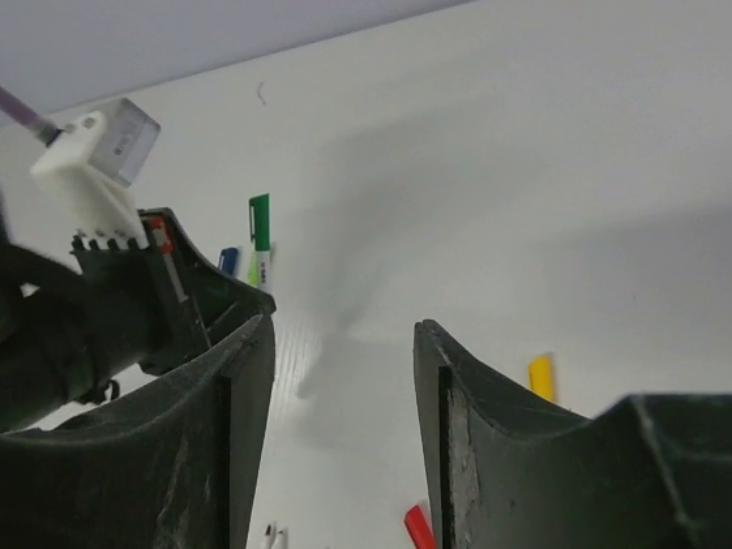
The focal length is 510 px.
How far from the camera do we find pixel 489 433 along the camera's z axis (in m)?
0.065

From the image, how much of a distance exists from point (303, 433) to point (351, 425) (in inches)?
1.55

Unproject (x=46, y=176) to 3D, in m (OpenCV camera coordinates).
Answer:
(-0.155, -0.047, 0.245)

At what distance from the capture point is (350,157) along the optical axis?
0.477 meters

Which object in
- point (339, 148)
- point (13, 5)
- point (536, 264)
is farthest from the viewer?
point (13, 5)

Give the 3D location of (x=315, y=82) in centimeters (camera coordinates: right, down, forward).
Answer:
(-5.3, -20.1, 53.4)

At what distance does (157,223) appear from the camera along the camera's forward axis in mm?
269

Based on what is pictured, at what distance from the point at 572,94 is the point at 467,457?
1.364 ft

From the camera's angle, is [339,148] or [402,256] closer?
[402,256]

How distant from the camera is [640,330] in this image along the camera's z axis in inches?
13.10

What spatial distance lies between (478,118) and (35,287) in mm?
356

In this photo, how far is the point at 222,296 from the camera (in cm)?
33.2

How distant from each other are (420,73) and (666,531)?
0.501 meters

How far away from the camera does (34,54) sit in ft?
1.950

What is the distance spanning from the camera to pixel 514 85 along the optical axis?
44.2 cm

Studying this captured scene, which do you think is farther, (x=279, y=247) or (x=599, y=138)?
(x=279, y=247)

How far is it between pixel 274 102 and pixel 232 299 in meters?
0.286

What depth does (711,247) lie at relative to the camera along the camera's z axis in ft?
1.102

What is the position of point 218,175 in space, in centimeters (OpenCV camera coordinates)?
(-15.3, -10.3, 53.0)

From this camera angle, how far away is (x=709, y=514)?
0.099 ft

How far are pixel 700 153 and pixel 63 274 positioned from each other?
16.09 inches

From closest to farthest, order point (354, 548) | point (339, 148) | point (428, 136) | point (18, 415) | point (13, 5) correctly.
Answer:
1. point (18, 415)
2. point (354, 548)
3. point (428, 136)
4. point (339, 148)
5. point (13, 5)

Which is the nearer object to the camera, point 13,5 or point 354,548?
point 354,548
